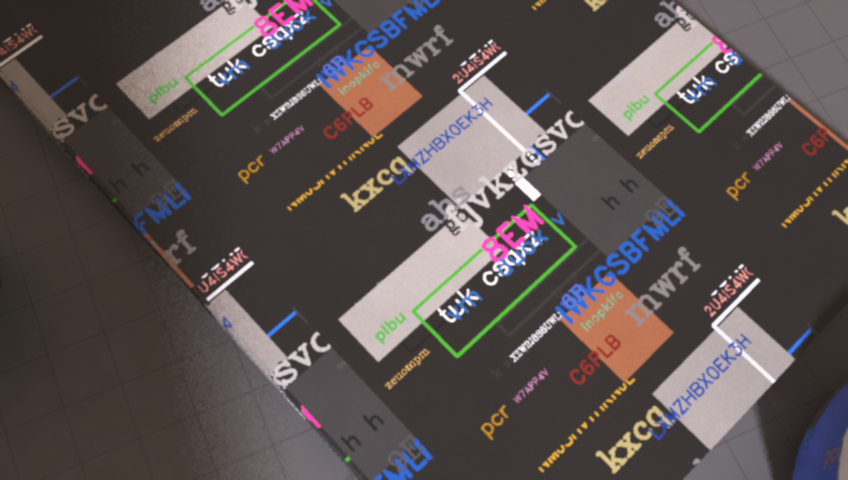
### Estimate the camera's range to point (784, 139).
1. 0.249m
2. 0.116m
3. 0.054m
1

### How distant is point (437, 72) from point (784, 139)?
1. 0.093m
2. 0.047m
1

### Point (389, 274) and point (784, 65): which of them is farther from the lens?
1. point (389, 274)
2. point (784, 65)
2

### Which one is more distant from the lens: point (707, 450) or point (437, 72)?
1. point (437, 72)
2. point (707, 450)
1

